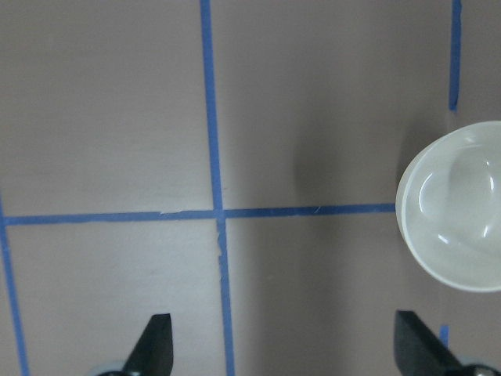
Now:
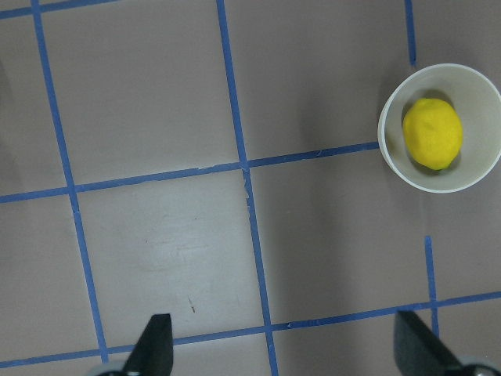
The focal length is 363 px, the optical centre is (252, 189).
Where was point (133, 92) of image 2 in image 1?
[85, 107]
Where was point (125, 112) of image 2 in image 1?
[73, 132]
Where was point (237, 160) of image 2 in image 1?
[211, 208]
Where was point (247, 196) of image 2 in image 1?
[220, 252]
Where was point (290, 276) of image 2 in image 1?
[264, 354]
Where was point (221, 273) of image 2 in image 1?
[179, 341]
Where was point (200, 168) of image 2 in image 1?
[162, 213]
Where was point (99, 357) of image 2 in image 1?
out of view
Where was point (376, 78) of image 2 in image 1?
[403, 123]
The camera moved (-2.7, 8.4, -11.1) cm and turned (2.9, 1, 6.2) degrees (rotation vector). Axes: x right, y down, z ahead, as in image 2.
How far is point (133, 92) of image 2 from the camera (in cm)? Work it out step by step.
In image 1: (85, 107)
Lens distortion: small
With the camera's turn undone = (85, 107) rotated by (-2.9, -1, -6.2) degrees = (72, 144)
Shift in x = 72 − 133 = -61 px
Pixels from centre = 72 − 252 = -180 px
Depth = (focal length × move right − pixels from centre × move ahead) / shift = (363 × (-2.7) − (-180) × (-11.1)) / (-61) = (-980.1 − 1998) / (-61) = -2978.1 / (-61) = 48.8 cm
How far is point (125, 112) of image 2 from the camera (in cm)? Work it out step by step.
In image 1: (73, 132)
Lens distortion: small
With the camera's turn undone = (73, 132) rotated by (-2.9, -1, -6.2) degrees = (62, 170)
Shift in x = 62 − 125 = -63 px
Pixels from centre = 62 − 252 = -190 px
Depth = (focal length × move right − pixels from centre × move ahead) / shift = (363 × (-2.7) − (-190) × (-11.1)) / (-63) = (-980.1 − 2109) / (-63) = -3089.1 / (-63) = 49.0 cm
